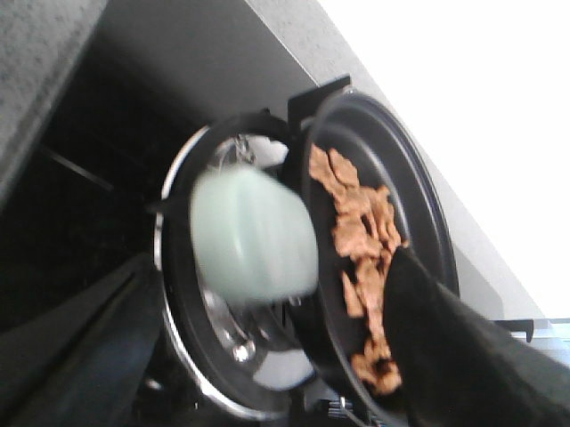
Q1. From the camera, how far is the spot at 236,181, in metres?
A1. approx. 0.102 m

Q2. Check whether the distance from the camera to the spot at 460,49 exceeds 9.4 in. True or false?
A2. true

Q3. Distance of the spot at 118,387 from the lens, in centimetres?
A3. approx. 8.4 cm

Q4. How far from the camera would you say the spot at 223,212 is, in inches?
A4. approx. 3.8 in

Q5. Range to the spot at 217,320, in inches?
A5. approx. 8.4 in

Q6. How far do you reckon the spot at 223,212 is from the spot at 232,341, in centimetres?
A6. approx. 14.1 cm

